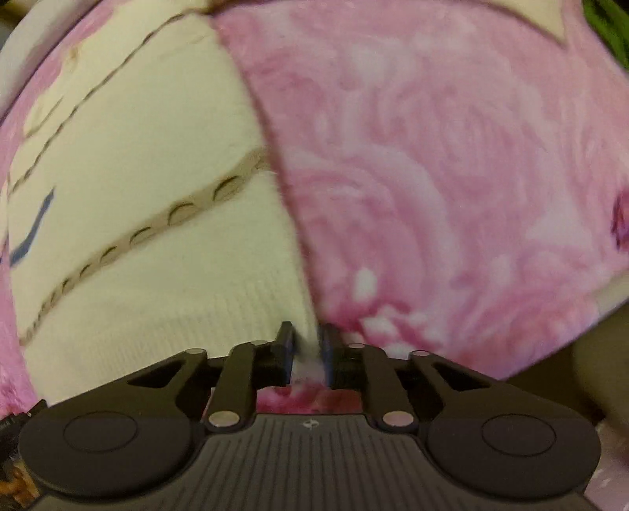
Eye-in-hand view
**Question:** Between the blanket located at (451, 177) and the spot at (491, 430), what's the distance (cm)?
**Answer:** 15.7

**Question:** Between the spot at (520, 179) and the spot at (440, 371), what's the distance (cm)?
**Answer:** 15.2

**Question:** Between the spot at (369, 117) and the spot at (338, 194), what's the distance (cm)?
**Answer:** 6.0

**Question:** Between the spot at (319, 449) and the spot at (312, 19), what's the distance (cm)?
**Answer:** 30.2

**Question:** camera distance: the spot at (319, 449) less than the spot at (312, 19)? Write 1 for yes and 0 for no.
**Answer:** 1

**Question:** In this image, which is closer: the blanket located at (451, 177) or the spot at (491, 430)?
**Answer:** spot at (491, 430)

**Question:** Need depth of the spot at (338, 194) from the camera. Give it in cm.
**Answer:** 17.9

